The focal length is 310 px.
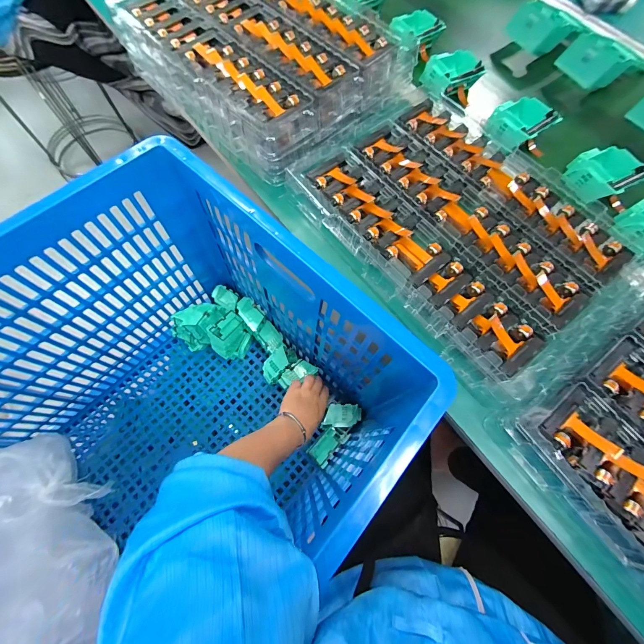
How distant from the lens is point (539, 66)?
56.9 cm

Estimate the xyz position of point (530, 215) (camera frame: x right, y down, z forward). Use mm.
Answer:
(260, -133, 386)

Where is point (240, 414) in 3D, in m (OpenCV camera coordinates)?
(-0.174, 0.199, 0.662)

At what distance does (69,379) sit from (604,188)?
0.889 meters

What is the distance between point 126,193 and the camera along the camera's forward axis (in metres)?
0.408

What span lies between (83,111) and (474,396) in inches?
77.04

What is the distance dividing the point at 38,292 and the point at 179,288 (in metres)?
0.235

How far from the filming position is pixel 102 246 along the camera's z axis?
42.7 centimetres

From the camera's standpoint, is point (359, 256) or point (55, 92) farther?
point (55, 92)

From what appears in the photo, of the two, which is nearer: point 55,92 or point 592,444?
point 592,444

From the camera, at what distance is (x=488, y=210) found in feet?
1.272

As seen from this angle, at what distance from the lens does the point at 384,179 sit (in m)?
0.400

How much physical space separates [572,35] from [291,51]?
55.6 centimetres

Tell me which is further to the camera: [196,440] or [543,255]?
[196,440]

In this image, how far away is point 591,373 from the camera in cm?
31.9

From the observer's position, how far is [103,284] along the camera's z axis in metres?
0.471

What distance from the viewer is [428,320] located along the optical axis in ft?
1.147

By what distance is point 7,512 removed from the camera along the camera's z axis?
433 mm

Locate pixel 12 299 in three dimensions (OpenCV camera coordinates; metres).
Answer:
(-0.386, -0.027, 0.385)

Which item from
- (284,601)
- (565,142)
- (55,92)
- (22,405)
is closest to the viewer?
(284,601)

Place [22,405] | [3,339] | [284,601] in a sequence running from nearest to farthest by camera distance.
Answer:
[284,601] < [3,339] < [22,405]

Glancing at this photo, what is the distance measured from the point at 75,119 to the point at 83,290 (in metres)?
1.498

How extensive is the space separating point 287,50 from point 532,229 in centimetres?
40.1
